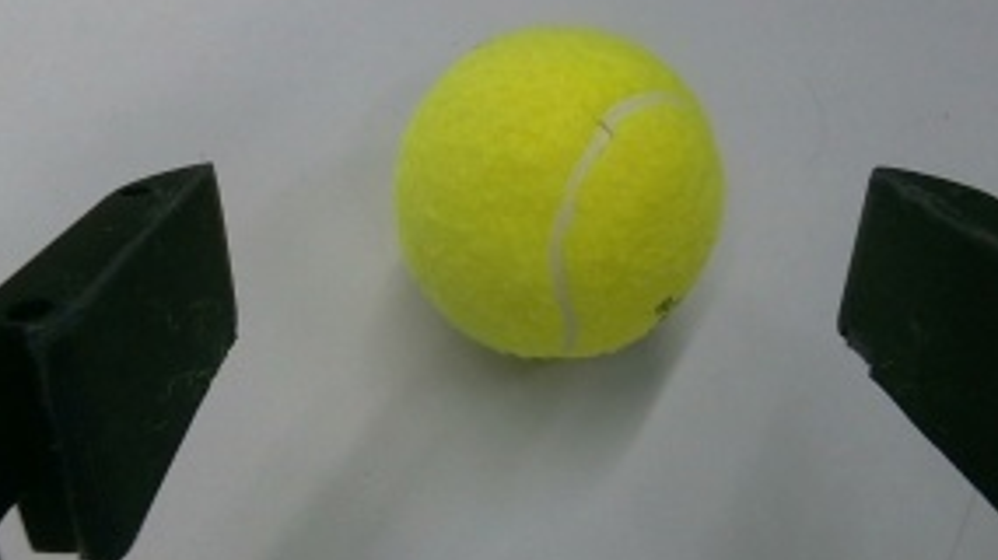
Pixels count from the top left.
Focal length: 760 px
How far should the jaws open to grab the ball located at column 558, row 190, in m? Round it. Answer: 0.06 metres
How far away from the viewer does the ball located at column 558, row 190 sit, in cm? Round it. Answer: 13 centimetres
